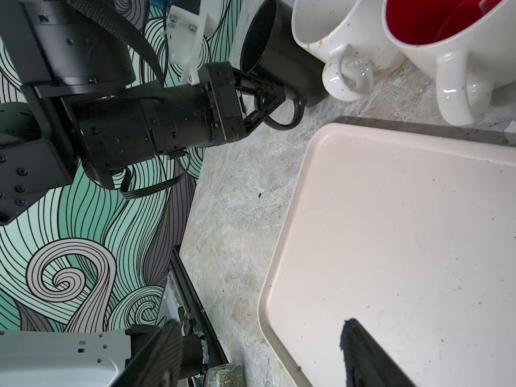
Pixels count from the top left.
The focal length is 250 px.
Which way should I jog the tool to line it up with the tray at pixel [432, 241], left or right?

right

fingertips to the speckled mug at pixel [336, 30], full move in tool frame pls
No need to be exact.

6 centimetres to the right, 10 centimetres up, 16 centimetres forward

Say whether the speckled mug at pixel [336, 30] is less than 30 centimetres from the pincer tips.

yes

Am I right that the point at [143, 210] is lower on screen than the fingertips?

no

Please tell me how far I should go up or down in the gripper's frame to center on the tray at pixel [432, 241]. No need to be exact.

4 centimetres down

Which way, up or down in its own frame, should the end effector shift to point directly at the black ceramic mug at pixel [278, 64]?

up

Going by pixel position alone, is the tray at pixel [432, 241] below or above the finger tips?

above

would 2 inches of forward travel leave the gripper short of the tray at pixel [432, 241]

yes

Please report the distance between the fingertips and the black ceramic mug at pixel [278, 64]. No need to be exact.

around 24 centimetres

